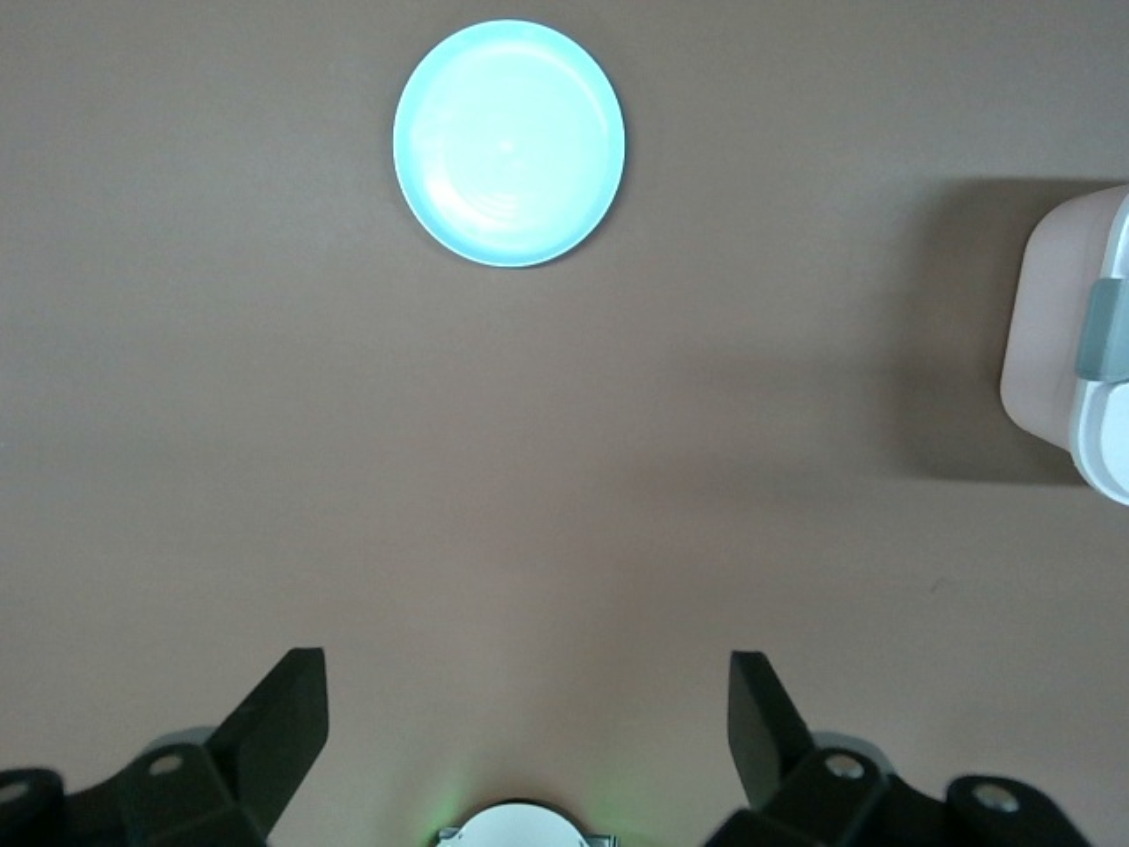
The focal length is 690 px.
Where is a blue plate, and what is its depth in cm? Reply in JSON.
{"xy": [508, 143], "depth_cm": 55.2}
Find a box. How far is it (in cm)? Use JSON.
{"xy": [1076, 344], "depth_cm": 46.8}
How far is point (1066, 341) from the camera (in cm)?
48.1
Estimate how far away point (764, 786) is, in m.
0.12
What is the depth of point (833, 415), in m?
0.60
